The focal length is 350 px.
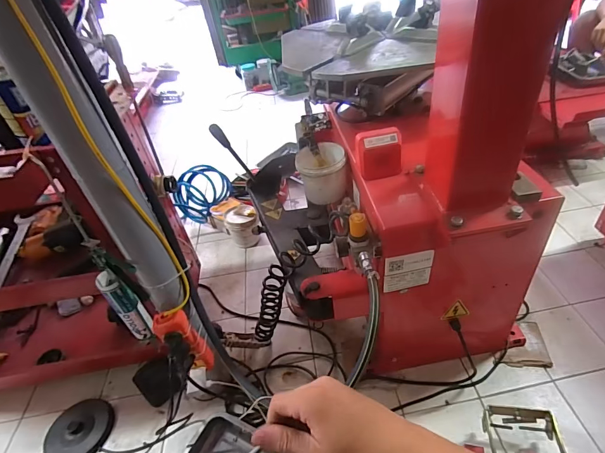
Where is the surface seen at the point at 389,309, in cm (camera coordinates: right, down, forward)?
(20.9, 19.5, 81.9)

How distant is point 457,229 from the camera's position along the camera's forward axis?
0.610m

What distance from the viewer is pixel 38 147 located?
2.115 feet

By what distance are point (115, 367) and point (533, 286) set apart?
1.364 m

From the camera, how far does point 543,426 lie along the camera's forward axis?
765 millimetres

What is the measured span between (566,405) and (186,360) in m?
0.931

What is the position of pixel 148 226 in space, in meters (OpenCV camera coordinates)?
(-0.269, -0.001, 0.653)

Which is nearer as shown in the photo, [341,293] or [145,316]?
[341,293]

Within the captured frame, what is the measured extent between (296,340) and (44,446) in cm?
71.1

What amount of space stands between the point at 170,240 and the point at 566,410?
1023mm

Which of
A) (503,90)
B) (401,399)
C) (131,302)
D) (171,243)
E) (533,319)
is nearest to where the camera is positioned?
(503,90)

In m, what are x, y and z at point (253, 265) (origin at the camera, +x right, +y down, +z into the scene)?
(-0.189, 0.155, 1.427)

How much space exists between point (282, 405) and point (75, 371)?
3.689 ft

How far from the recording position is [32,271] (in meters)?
1.065

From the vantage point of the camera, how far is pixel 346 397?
1.033ft

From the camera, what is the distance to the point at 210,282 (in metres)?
1.364

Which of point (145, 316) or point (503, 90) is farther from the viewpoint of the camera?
point (145, 316)

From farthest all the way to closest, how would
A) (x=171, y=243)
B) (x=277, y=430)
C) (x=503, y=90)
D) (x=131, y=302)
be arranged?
(x=131, y=302), (x=171, y=243), (x=503, y=90), (x=277, y=430)

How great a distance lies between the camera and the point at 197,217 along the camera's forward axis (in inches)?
67.48

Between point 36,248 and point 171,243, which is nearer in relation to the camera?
point 171,243

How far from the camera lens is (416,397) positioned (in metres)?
0.928

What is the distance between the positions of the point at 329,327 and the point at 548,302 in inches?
28.54

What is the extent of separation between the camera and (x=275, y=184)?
1.179 m
